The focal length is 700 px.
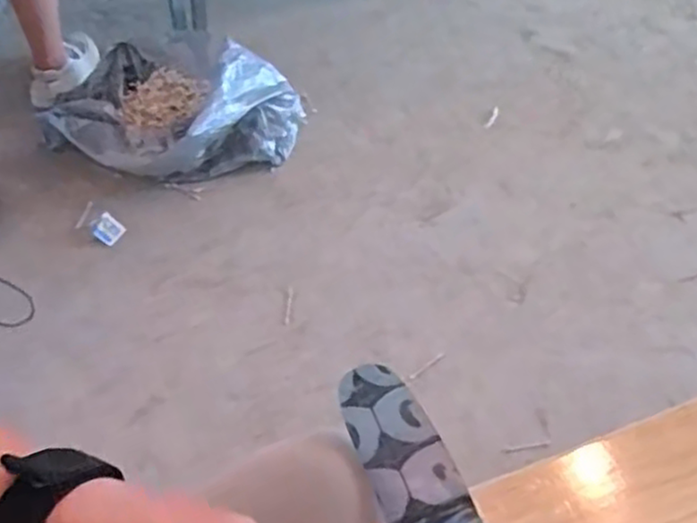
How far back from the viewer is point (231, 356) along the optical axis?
1.144 m

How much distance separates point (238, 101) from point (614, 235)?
30.28 inches

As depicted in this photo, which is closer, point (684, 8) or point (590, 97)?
point (590, 97)

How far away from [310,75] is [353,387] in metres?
1.224

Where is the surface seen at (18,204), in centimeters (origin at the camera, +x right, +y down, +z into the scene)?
(-63.5, -11.0, 131.7)

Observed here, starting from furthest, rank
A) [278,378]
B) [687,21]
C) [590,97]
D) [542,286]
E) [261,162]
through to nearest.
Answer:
[687,21] → [590,97] → [261,162] → [542,286] → [278,378]

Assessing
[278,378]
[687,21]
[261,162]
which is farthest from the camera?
[687,21]

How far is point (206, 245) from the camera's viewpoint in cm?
128.6

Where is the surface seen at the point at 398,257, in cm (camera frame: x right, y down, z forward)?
(9.4, -0.7, 131.6)

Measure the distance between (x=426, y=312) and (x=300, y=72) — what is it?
70.3 cm

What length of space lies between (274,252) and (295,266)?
0.171 feet

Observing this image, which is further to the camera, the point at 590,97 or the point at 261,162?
the point at 590,97

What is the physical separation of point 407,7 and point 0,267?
1162 millimetres

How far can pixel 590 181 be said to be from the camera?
4.727ft

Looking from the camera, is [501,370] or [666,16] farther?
[666,16]

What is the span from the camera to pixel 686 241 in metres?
1.373

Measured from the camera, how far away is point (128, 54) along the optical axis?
147.8 cm

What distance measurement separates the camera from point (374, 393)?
0.518m

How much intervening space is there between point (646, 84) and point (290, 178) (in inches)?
36.24

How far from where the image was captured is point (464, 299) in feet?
4.124

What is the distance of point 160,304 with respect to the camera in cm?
119.6

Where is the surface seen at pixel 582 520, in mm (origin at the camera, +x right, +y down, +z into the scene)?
(157, 175, 481)

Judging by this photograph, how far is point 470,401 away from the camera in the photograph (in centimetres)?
111.0
